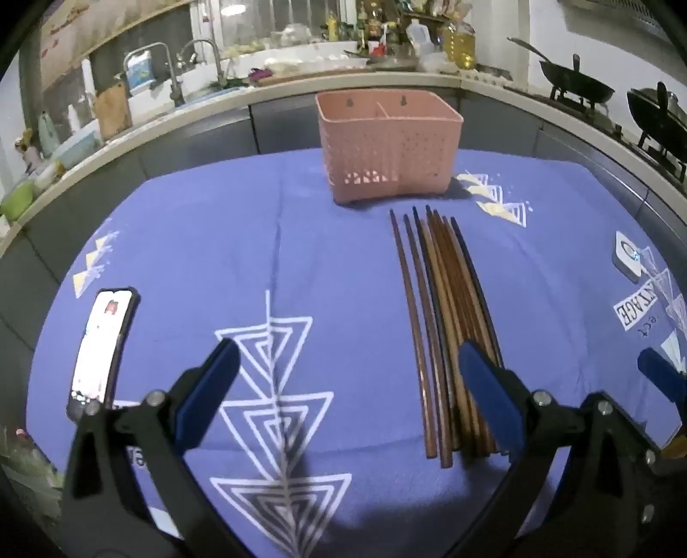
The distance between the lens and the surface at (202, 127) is 23.4 in.
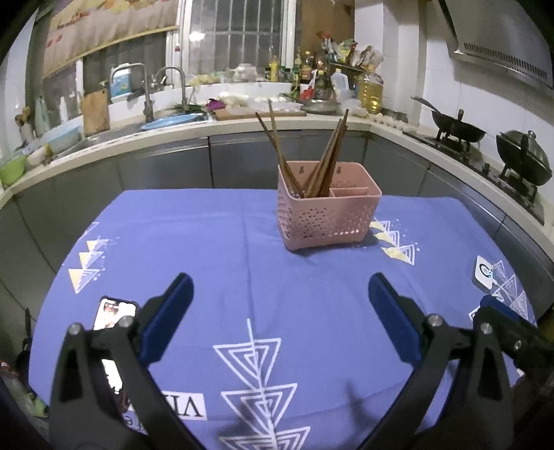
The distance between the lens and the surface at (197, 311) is 9.9 in.
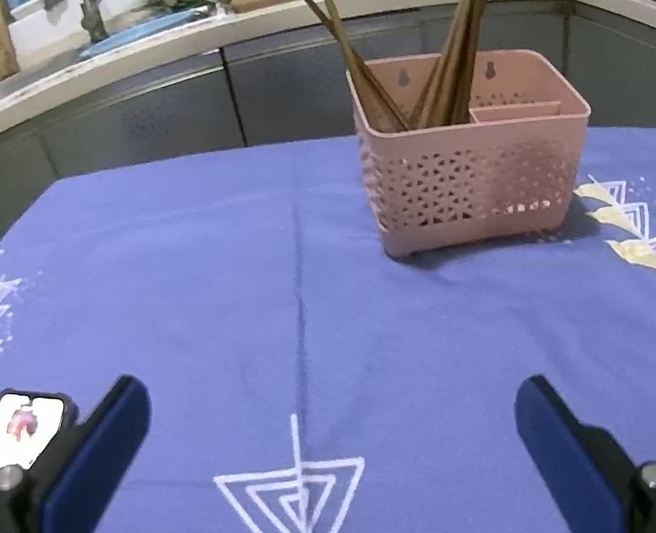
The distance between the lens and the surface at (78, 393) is 10.9 in.
